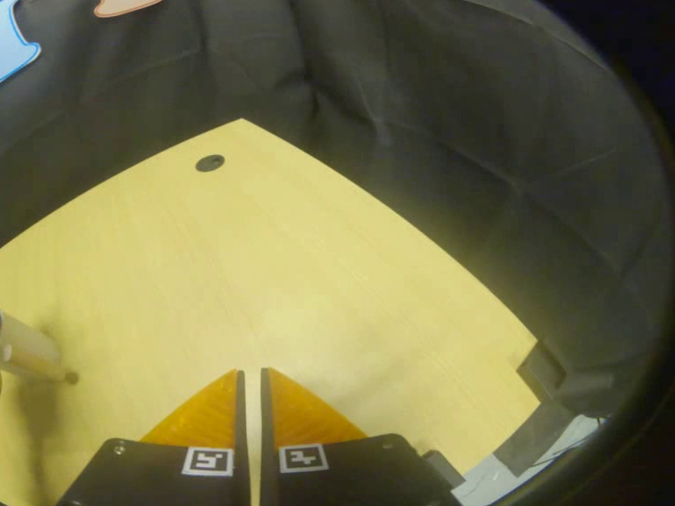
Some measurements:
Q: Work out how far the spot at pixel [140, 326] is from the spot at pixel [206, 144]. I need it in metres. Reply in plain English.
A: Around 0.465 metres, point to point.
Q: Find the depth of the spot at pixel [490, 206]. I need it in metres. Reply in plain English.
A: Roughly 0.448 metres from the viewpoint.
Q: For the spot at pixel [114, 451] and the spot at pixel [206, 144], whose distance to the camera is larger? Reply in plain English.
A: I think the spot at pixel [206, 144].
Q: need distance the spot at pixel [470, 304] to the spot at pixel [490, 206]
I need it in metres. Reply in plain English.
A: approx 0.248 metres
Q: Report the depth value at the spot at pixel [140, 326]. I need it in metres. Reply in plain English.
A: The camera is 0.260 metres from the spot at pixel [140, 326].
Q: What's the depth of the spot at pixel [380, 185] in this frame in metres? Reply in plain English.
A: That's 0.640 metres.
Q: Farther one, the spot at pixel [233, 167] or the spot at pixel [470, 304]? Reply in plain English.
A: The farther one is the spot at pixel [233, 167].
